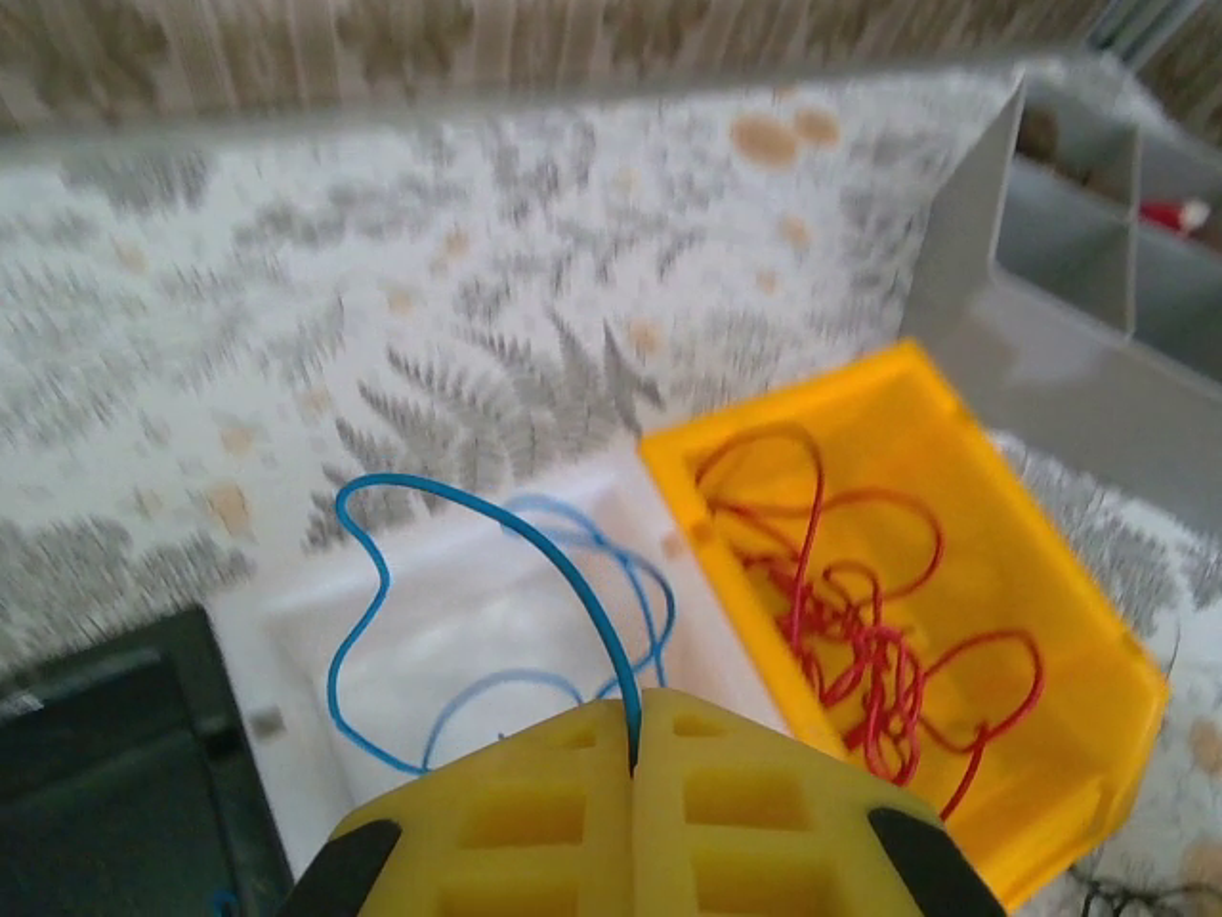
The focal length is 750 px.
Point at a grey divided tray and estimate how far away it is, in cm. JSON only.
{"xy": [1072, 316], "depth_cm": 29.3}
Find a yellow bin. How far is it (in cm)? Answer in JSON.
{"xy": [1054, 788], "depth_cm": 25.4}
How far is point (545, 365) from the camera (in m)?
0.323
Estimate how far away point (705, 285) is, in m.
0.364
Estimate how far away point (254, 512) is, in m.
0.267
